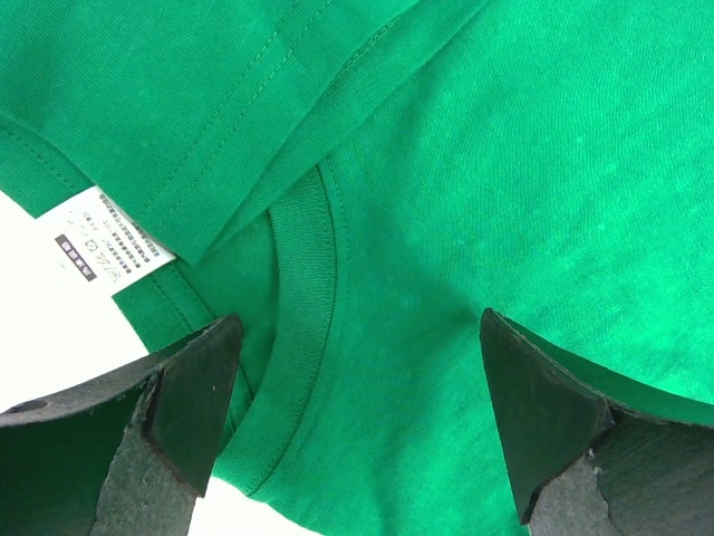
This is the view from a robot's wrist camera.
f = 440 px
- the white care label seen at (105, 251) left/right of gripper: left
